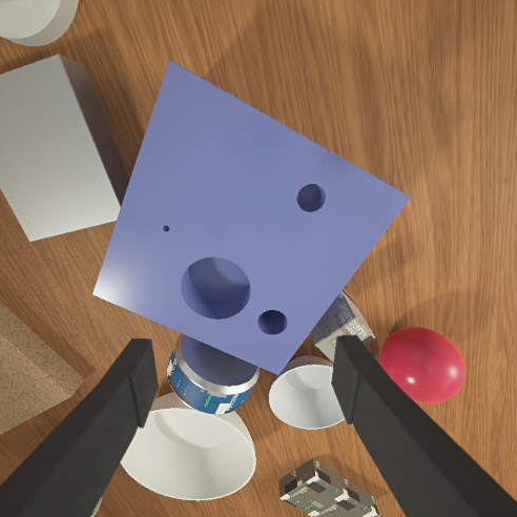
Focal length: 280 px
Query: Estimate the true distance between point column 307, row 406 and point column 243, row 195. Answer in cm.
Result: 26.7 centimetres
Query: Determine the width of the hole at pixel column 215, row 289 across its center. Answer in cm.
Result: 5.2 centimetres
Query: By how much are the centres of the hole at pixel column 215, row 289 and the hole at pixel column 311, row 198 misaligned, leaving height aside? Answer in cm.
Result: 9.3 centimetres
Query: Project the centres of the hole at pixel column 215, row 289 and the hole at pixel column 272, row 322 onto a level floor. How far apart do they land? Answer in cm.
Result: 5.1 centimetres
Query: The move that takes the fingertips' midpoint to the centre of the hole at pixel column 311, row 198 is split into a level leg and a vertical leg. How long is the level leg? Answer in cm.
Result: 6.0 centimetres
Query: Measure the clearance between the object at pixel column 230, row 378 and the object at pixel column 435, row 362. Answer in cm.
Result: 12.0 centimetres
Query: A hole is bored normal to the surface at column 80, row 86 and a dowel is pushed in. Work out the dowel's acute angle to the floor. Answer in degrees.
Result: 0 degrees
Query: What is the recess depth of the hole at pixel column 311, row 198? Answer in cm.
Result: 1.5 centimetres
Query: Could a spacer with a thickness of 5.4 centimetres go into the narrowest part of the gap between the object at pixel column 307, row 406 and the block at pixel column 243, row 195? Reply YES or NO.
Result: NO
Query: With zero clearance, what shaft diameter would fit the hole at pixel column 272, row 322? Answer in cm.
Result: 2.3 centimetres
